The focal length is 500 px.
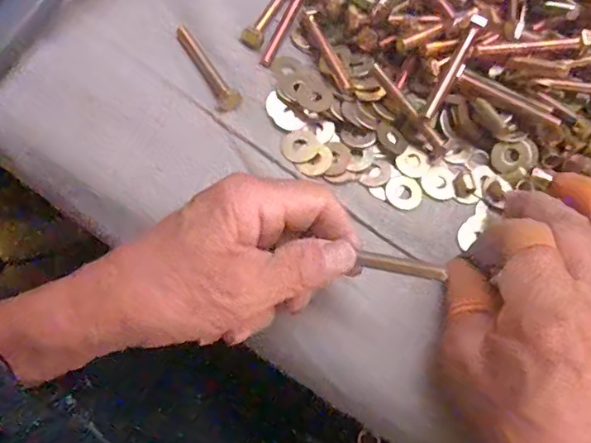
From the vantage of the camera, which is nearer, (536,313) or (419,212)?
(536,313)

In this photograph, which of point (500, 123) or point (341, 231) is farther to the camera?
point (500, 123)

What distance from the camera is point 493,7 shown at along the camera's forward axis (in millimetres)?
300

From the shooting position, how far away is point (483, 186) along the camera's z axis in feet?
0.963

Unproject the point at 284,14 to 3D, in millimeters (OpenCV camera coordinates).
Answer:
(-7, -133, 321)

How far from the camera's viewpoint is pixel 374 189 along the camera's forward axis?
28.7 centimetres

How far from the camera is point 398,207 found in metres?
0.285

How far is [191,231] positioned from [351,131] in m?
0.131

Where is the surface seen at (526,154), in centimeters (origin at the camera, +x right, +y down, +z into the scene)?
(13.3, -3.9, 29.1)

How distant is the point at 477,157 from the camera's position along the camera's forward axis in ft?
0.991

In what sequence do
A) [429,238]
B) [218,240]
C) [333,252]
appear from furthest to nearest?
1. [429,238]
2. [333,252]
3. [218,240]

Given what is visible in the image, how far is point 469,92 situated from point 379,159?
68 mm

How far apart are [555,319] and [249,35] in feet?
0.766

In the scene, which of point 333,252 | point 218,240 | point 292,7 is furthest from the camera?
point 292,7

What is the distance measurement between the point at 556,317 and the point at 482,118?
0.462 ft

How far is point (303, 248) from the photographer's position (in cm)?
21.6

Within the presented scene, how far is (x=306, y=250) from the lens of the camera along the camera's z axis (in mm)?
216

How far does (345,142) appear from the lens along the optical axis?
0.292 metres

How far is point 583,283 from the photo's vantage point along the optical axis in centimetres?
20.4

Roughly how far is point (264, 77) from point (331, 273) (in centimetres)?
14.5

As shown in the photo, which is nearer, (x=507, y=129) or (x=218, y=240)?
(x=218, y=240)

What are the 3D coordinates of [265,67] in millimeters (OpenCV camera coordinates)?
(-18, -95, 308)

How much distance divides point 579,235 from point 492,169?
81 millimetres
